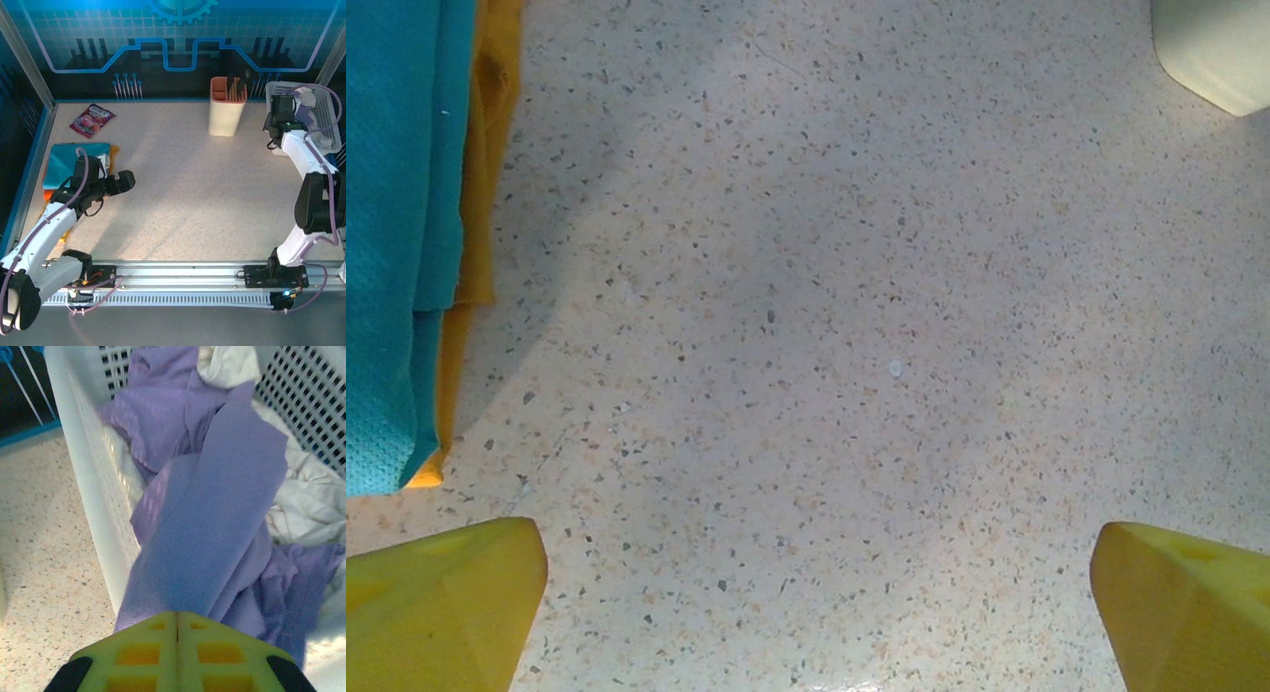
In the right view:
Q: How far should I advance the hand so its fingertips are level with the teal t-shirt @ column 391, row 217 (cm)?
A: 5.5 cm
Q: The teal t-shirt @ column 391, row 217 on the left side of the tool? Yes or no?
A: Yes
